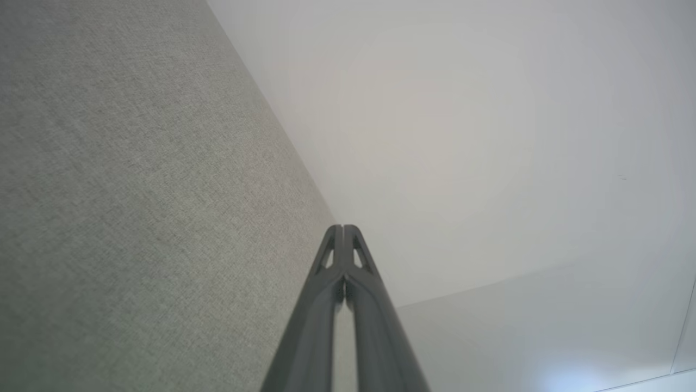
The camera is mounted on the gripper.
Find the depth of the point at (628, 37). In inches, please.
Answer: 16.7 inches
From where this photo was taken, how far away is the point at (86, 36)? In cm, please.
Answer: 18.0 centimeters
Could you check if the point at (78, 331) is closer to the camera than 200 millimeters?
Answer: yes
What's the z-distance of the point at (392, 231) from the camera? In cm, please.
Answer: 74.6 centimeters
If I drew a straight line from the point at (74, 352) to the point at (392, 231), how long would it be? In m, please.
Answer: 0.679 meters
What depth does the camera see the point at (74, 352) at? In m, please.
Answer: 0.121 meters
